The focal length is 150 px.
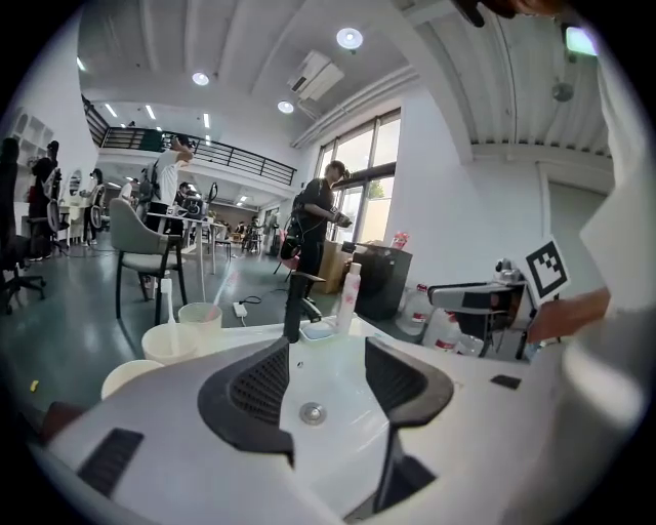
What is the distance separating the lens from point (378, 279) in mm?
1814

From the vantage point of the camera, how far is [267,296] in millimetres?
1773

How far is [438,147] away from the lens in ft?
6.40

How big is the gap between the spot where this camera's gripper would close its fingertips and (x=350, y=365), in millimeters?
336

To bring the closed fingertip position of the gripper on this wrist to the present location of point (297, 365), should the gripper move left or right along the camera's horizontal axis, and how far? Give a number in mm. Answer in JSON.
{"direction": "left", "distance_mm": 79}

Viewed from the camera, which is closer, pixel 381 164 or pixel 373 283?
pixel 373 283

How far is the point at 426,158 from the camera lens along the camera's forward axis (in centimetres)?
213.1

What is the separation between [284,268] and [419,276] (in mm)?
2742

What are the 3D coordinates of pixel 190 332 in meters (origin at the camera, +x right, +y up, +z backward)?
(-0.204, -0.105, -0.174)

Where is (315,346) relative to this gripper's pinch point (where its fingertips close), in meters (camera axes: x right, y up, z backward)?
(-0.039, -0.164, -0.262)

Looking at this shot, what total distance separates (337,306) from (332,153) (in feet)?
16.67

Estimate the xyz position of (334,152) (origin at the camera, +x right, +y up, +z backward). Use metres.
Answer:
(0.251, 3.741, -4.639)

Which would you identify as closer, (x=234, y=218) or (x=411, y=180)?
(x=411, y=180)

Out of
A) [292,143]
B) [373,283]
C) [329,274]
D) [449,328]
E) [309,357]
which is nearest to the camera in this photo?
[309,357]

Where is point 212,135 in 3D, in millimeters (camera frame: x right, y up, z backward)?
(-4182, 4618, -3941)

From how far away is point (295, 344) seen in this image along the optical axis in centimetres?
36.3

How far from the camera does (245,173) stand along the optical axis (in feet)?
15.89

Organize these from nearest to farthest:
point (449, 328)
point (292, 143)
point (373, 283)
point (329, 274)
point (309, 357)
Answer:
point (309, 357) < point (449, 328) < point (373, 283) < point (329, 274) < point (292, 143)

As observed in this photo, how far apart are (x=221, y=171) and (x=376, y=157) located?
5065 millimetres

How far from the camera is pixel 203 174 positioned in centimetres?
409.3

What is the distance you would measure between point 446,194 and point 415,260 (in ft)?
3.79

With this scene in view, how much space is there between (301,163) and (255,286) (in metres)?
5.70

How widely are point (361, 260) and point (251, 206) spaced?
6510mm

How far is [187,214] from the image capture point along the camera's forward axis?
1222mm

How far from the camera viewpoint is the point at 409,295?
163.7 cm

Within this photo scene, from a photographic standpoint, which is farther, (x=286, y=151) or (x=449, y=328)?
(x=286, y=151)

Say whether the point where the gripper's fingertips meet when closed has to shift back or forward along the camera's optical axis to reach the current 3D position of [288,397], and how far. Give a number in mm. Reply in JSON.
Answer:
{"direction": "forward", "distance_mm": 173}
